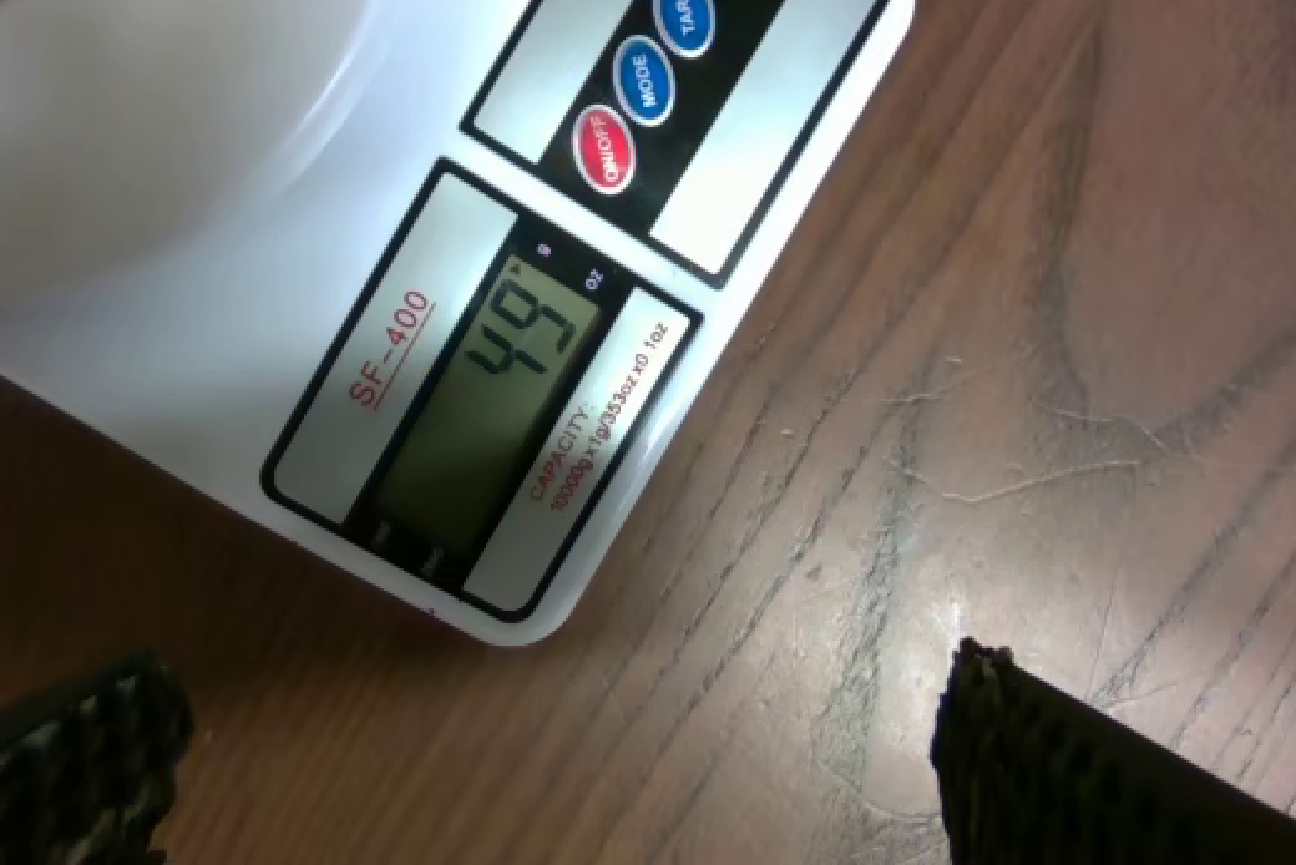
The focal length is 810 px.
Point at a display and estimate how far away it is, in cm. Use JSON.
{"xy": [444, 492], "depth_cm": 14.9}
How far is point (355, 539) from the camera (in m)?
0.15
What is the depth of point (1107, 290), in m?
0.17
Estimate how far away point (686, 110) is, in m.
0.15
